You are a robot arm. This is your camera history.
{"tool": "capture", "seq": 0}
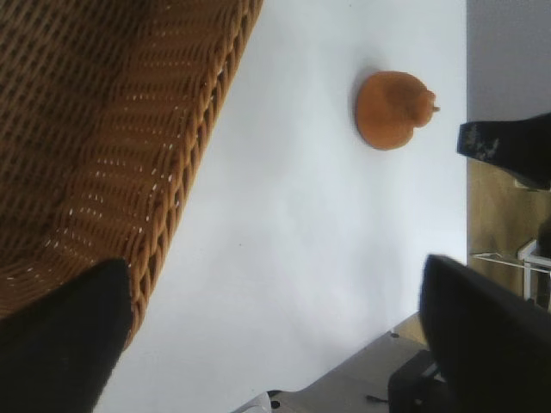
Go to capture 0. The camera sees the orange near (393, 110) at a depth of 19 inches.
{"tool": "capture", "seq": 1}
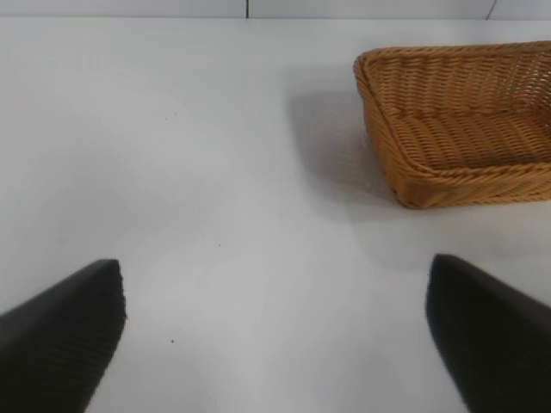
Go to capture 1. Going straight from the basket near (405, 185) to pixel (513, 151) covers 7 inches.
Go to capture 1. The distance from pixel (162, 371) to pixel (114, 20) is 20 inches.
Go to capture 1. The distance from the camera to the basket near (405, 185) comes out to 16 inches.
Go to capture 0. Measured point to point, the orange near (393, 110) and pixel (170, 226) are 13 inches apart.
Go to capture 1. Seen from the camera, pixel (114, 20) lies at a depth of 25 inches.
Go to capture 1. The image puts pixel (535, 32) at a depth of 28 inches.
